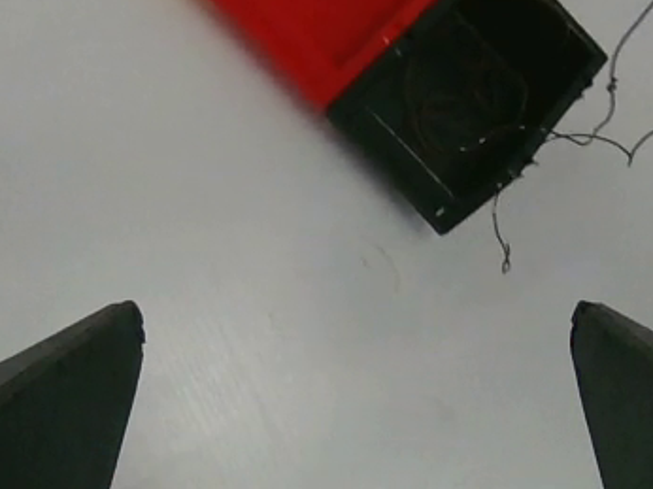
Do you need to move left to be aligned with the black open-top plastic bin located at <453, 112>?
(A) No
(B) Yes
A

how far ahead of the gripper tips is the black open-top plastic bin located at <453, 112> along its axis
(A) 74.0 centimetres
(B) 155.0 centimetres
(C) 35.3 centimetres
C

